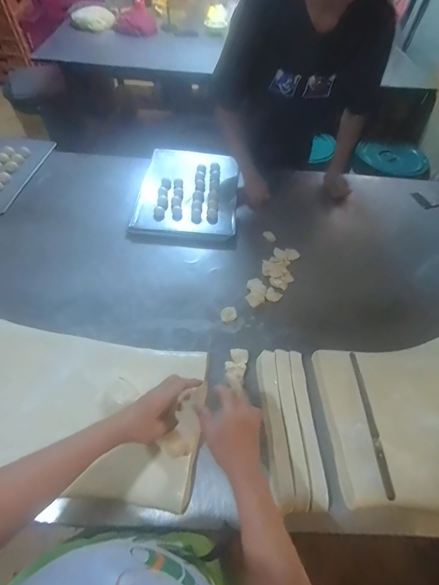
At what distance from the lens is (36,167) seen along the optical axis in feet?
3.681

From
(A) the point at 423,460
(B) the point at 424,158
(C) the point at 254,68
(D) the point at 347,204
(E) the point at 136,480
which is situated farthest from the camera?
(B) the point at 424,158

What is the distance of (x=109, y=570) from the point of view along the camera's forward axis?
0.963ft

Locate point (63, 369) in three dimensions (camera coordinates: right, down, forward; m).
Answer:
(-0.350, 0.173, 0.674)

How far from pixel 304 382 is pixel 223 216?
58.6cm

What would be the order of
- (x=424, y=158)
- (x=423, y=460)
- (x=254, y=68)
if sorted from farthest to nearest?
(x=424, y=158) → (x=254, y=68) → (x=423, y=460)

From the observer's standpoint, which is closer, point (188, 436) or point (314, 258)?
point (188, 436)

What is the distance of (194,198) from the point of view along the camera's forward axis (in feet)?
3.426

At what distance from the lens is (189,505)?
57.5cm

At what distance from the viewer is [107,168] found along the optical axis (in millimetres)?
1112

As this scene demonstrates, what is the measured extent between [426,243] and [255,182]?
0.654 meters

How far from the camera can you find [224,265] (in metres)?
0.942

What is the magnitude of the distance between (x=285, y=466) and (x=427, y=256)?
0.882 m

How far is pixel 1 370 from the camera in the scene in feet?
2.235

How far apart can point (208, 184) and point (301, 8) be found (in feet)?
1.782

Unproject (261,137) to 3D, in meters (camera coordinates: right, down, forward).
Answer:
(0.153, -0.562, 1.087)

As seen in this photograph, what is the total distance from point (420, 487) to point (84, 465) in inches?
26.49

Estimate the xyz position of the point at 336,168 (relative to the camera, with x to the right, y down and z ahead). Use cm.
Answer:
(45.8, -48.4, 117.1)

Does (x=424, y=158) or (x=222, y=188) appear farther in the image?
(x=424, y=158)

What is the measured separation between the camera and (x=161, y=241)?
37.95 inches

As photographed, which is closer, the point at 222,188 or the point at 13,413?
the point at 13,413

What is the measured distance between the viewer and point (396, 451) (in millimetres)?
681

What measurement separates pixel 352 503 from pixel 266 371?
0.294 meters
